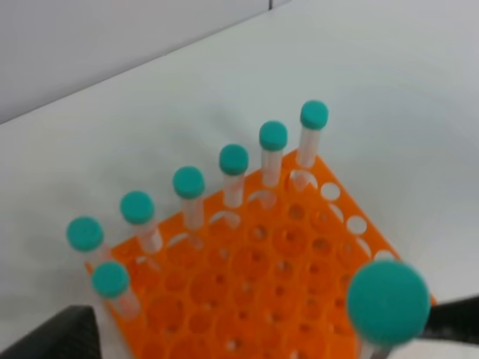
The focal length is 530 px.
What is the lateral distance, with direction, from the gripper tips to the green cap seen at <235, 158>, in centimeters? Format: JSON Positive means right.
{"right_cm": -3.6}
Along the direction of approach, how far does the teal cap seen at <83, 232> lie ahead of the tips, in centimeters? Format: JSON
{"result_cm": 19.0}
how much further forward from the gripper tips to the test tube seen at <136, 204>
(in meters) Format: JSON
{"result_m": 0.211}
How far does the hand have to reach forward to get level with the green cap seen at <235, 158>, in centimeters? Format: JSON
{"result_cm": 25.0}
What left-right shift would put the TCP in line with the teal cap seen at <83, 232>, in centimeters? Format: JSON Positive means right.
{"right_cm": -12.3}
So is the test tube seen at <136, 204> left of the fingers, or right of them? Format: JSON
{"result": "left"}
